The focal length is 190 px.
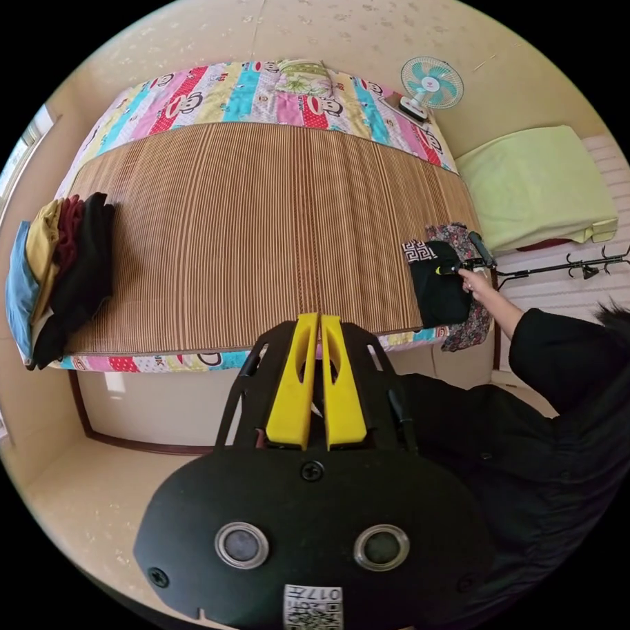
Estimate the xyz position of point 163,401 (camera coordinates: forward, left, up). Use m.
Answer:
(0.947, 0.977, -0.541)

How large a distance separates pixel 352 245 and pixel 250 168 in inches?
16.37

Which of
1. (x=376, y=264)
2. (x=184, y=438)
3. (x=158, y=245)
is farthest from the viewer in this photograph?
(x=184, y=438)

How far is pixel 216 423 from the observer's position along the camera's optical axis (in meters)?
1.029

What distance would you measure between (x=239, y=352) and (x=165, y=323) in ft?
0.720

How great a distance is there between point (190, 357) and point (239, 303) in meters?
0.193

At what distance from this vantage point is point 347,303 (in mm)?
554

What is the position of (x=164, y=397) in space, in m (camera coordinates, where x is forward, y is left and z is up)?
(0.952, 0.961, -0.511)

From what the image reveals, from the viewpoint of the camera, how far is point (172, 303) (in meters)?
0.430

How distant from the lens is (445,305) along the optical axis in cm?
60.5

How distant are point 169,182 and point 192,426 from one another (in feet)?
4.300

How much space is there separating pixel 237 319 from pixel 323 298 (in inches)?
9.35

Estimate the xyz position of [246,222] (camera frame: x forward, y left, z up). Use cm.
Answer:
(49.1, 19.2, 25.8)

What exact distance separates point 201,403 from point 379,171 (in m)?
1.521

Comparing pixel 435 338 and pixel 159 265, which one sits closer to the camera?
pixel 159 265

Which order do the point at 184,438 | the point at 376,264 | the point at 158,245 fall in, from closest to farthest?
1. the point at 158,245
2. the point at 376,264
3. the point at 184,438

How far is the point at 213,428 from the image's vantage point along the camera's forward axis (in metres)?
1.028

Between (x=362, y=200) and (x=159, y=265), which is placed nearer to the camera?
(x=159, y=265)

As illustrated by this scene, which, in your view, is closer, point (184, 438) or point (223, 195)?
point (223, 195)

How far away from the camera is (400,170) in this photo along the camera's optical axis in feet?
2.112

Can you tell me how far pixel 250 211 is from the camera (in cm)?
49.6

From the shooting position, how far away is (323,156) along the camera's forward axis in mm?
561

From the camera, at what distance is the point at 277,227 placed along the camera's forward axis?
1.678 feet
